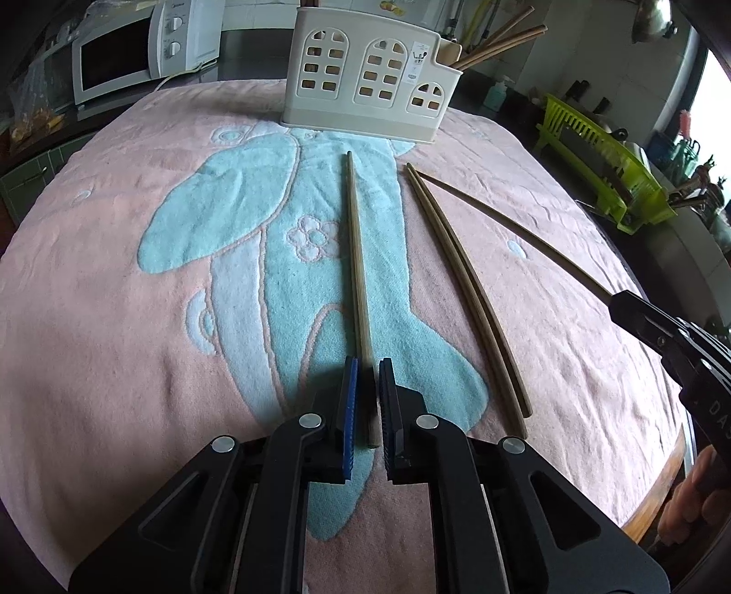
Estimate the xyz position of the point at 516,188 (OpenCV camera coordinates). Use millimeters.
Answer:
(189, -136, 306)

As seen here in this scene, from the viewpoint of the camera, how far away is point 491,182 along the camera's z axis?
287 mm

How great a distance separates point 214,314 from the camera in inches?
5.05

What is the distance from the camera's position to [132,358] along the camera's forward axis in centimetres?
9.9

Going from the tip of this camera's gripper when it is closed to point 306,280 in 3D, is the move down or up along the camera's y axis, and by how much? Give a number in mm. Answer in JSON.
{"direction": "up", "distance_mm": 43}

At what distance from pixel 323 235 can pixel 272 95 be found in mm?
326

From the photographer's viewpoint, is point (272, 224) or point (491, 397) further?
point (272, 224)

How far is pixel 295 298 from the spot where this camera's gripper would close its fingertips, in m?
0.053

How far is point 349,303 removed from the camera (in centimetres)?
15.3

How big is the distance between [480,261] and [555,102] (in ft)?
2.668

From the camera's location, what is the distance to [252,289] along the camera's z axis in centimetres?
14.2

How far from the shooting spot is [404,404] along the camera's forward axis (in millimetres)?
92

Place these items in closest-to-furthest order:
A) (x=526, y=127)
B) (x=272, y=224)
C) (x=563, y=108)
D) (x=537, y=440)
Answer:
1. (x=537, y=440)
2. (x=272, y=224)
3. (x=563, y=108)
4. (x=526, y=127)

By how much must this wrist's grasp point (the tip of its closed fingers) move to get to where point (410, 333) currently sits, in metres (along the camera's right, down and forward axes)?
(0.023, -0.014, 0.019)

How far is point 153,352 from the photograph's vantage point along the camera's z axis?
0.346ft

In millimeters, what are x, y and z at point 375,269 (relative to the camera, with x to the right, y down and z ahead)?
(4, -15, 170)

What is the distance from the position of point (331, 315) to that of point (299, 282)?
0.026 metres

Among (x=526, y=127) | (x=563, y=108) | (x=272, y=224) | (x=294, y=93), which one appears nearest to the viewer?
(x=272, y=224)

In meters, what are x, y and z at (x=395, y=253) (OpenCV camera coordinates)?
(0.018, -0.027, 0.182)

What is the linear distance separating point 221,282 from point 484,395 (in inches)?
6.13

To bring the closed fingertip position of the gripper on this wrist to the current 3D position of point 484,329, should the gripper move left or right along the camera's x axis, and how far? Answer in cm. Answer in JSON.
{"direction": "right", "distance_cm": 7.0}

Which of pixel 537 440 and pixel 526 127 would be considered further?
pixel 526 127

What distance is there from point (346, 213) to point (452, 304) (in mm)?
96

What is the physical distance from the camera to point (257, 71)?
50.2 centimetres

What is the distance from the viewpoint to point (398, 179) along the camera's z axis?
9.47 inches

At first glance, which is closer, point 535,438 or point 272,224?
point 535,438

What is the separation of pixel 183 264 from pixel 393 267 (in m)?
0.128
